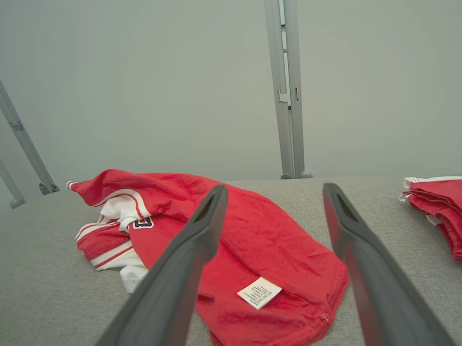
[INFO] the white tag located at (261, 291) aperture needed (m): 0.028
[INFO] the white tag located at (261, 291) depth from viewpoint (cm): 21.6
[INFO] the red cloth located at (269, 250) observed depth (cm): 24.7
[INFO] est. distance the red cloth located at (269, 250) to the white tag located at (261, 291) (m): 0.042
